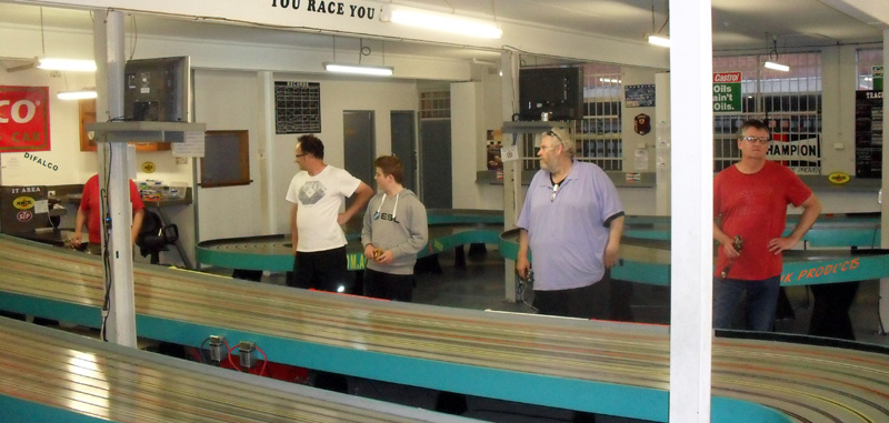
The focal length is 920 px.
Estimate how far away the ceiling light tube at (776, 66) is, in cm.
1126.6
